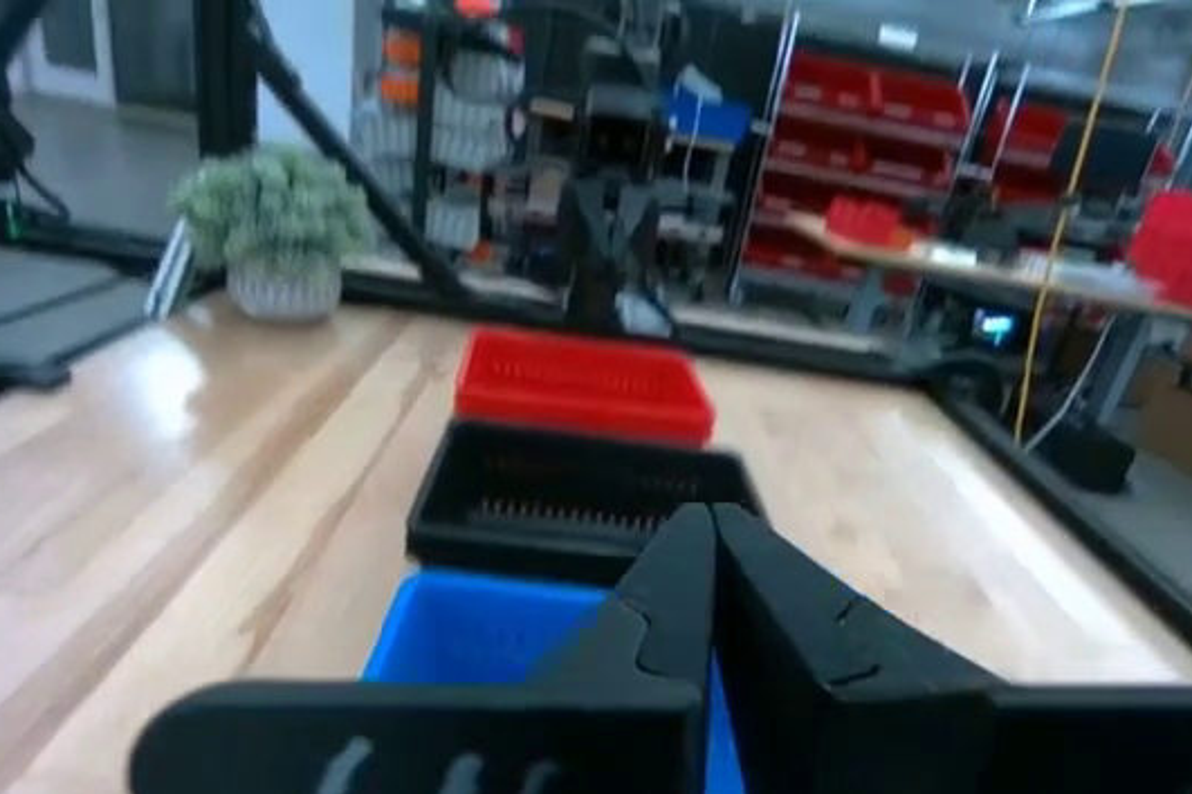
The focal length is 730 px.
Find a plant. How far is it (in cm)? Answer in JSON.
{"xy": [270, 205], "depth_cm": 56.9}
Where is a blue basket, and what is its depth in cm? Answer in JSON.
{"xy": [477, 626], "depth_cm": 25.3}
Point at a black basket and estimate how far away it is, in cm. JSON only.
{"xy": [546, 503], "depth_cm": 39.5}
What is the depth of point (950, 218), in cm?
315.0
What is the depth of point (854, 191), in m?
4.421
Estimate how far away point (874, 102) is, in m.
4.243
